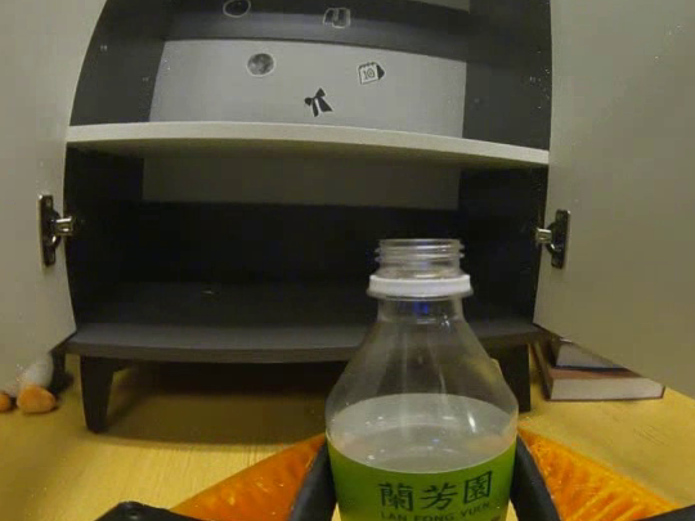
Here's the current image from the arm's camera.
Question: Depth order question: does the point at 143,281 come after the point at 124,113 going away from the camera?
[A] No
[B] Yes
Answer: B

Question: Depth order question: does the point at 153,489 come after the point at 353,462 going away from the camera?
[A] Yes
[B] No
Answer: A

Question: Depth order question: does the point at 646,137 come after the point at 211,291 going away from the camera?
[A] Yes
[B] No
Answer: B

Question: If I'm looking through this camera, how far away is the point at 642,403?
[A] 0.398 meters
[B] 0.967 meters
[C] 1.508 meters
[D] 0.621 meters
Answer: A

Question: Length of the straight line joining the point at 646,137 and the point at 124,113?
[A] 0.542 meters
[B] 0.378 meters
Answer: A

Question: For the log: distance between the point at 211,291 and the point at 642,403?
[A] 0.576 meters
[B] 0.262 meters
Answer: A

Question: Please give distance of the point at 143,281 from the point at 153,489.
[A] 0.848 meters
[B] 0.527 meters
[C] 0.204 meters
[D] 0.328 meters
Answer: D

